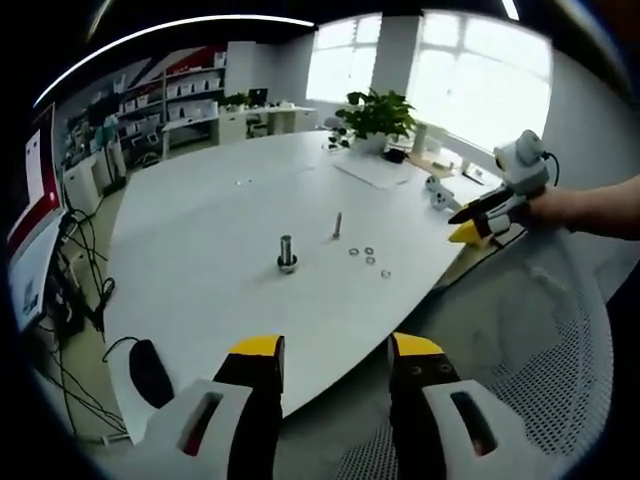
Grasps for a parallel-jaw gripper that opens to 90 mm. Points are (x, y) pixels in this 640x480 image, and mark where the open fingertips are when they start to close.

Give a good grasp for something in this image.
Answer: [[275, 258], [298, 247]]

